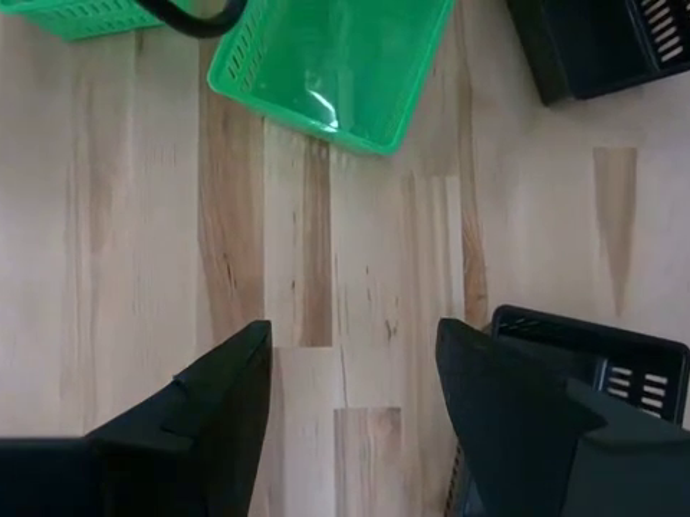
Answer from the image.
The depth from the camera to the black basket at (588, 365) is 31.4 centimeters.
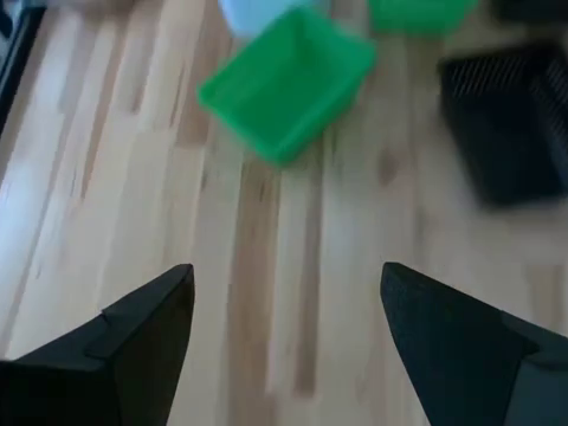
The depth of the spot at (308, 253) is 37.9 centimeters.
